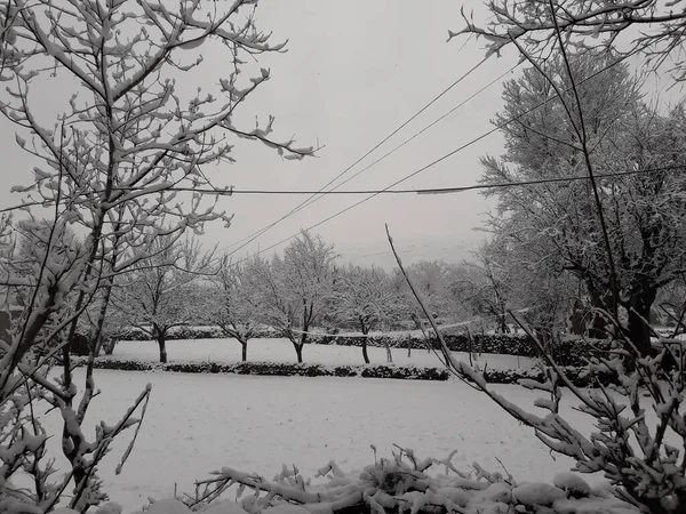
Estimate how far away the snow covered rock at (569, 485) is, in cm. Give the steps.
Opposite edges: (558, 473), (587, 496)
Physical size ≈ 15.6 cm
Size in the image = √((587 − 558)² + (496 − 473)²) = 37 px
Focal length ≈ 400 px
Distance = focal length × physical size / size in the image = 400 × 15.6 / 37 = 168.6 cm
